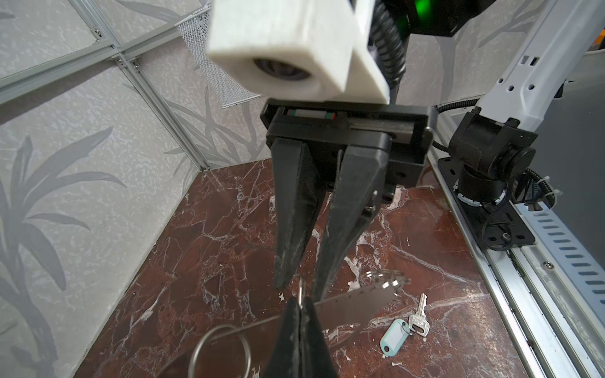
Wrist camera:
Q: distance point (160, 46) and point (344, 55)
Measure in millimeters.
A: Somewhere around 718mm.
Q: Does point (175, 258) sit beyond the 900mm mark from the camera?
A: No.
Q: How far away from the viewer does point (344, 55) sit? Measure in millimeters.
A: The depth is 59mm.
